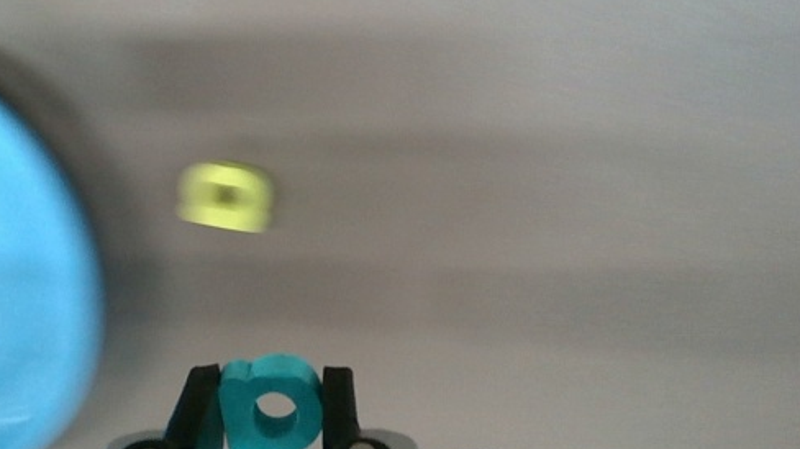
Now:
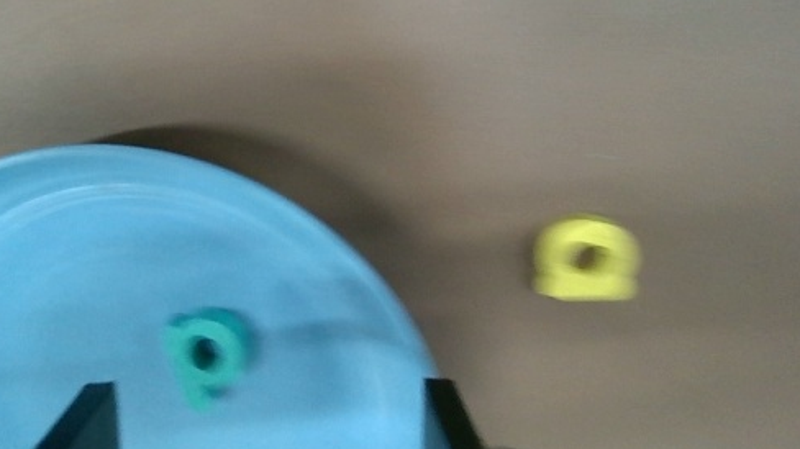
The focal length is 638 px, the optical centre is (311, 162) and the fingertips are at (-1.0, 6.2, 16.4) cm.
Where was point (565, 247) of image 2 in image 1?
[204, 185]
